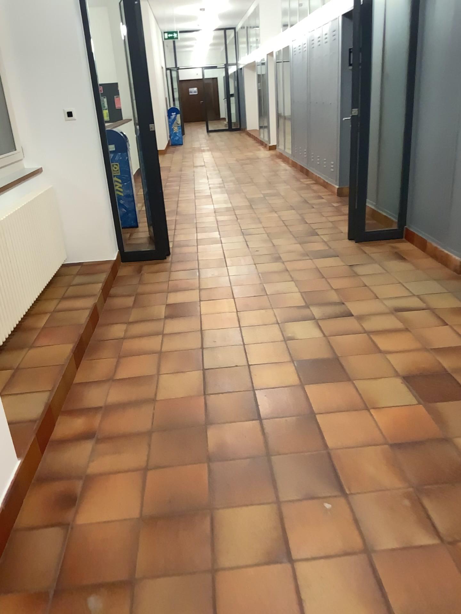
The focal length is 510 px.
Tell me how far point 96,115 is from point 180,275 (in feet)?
4.68

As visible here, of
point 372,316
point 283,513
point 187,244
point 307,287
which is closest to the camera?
point 283,513

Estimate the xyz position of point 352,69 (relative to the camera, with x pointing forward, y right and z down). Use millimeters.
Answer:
(4355, 1049, -1962)

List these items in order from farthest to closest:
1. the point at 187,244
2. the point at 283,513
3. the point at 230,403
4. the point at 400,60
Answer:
1. the point at 187,244
2. the point at 400,60
3. the point at 230,403
4. the point at 283,513

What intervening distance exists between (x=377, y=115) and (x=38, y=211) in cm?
309

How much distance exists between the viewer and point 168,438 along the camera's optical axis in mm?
2229

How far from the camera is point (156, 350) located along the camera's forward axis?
301 cm

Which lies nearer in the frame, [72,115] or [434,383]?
[434,383]

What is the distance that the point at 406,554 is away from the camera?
1599mm

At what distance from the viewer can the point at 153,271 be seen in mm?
4340

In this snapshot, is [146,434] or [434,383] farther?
[434,383]

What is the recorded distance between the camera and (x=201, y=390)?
257 cm

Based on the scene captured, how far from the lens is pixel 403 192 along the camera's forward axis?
15.3ft

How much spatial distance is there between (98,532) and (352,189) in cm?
380

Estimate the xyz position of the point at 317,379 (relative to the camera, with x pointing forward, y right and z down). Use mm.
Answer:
(2592, 442, 398)

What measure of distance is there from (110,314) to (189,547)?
2.12 metres

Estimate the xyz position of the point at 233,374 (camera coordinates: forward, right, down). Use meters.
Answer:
(2.70, 0.02, 0.39)

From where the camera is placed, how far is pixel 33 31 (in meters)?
3.72

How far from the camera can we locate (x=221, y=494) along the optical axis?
6.22 feet

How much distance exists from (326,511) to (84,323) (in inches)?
79.1

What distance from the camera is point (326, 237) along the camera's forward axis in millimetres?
4879

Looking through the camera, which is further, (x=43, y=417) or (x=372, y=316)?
(x=372, y=316)

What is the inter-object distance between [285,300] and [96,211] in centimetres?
180
